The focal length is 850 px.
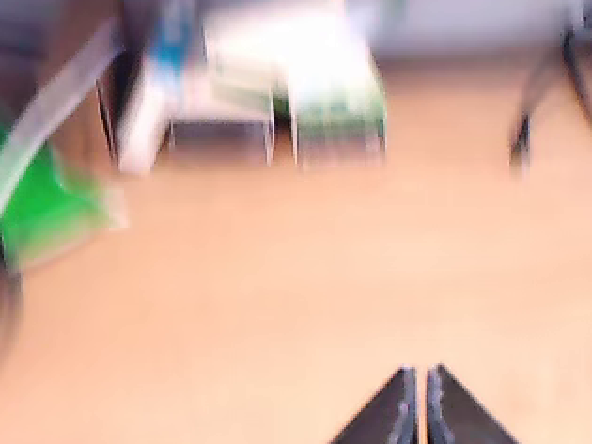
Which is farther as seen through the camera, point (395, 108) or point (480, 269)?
point (395, 108)

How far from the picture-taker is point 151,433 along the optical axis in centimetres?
30.2

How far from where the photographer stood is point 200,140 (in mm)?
453

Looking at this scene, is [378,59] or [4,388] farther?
[378,59]

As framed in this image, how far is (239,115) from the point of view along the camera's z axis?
17.45 inches

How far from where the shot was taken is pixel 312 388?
0.313m

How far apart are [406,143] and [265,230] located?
106mm

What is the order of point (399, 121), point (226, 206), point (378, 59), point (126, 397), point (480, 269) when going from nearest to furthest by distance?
point (126, 397)
point (480, 269)
point (226, 206)
point (399, 121)
point (378, 59)

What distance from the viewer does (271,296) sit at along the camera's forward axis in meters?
0.358

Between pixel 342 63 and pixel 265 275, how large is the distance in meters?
0.151

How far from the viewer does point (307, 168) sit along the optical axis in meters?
0.444

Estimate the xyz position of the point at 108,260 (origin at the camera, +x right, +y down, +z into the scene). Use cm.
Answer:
(-8.2, 1.7, 38.7)

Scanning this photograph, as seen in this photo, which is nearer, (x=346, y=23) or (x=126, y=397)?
(x=126, y=397)

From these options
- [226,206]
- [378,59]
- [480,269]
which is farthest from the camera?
[378,59]

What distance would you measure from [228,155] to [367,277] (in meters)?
0.128

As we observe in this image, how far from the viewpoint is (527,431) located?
0.288 m

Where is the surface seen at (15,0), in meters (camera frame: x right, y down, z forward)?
(-0.163, -0.130, 0.523)

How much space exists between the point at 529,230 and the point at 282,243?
0.114 metres

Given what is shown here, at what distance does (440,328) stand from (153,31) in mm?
237

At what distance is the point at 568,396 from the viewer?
11.82 inches

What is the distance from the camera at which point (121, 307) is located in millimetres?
359

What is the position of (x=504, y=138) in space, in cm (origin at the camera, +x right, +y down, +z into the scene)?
(11.4, -4.6, 45.7)

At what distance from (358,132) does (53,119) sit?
155 millimetres
